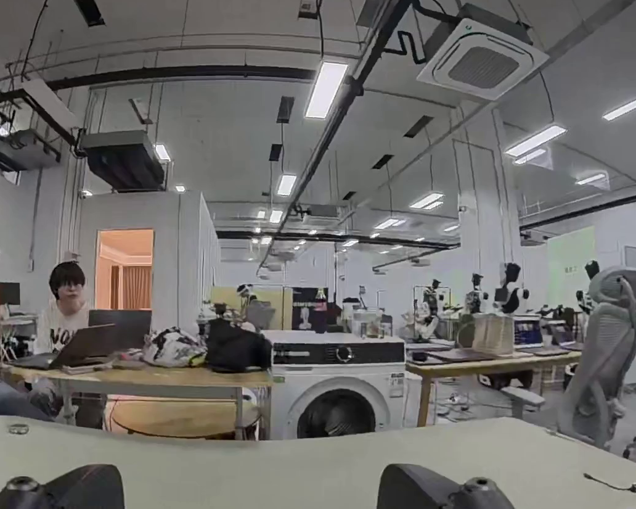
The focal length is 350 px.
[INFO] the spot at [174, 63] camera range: 201.5 inches.
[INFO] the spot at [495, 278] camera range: 247.9 inches.
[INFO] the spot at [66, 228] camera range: 197.2 inches.
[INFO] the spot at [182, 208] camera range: 239.9 inches.
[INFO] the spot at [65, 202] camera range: 196.7 inches.
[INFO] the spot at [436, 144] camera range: 270.2 inches.
